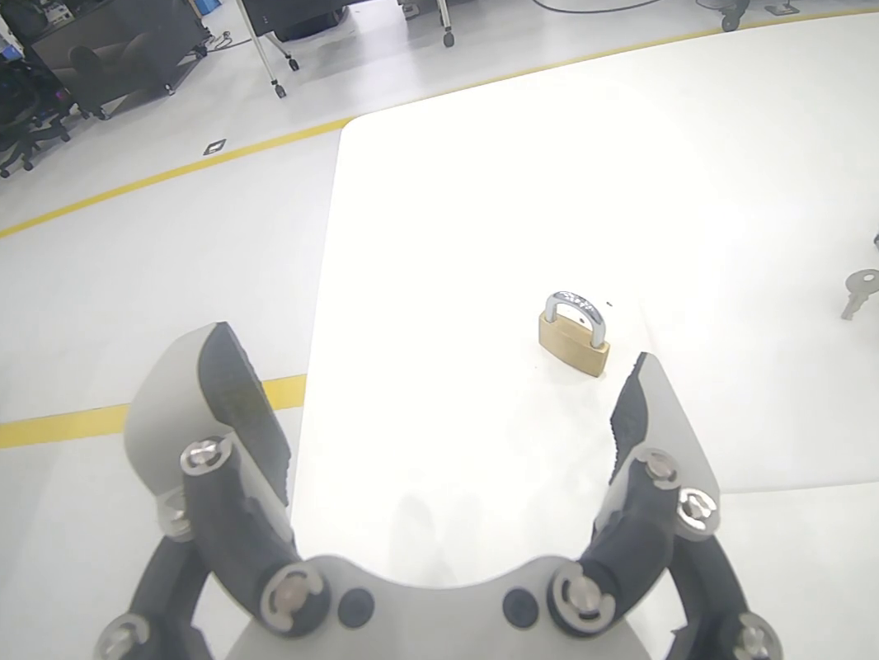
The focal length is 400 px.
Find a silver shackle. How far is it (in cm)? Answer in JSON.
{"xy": [554, 299], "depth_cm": 21.6}
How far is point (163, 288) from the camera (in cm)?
148.8
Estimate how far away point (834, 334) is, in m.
0.225
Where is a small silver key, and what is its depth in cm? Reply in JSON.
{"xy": [862, 284], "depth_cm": 21.9}
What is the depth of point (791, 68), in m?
0.369
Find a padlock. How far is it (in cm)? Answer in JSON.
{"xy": [576, 345], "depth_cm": 23.3}
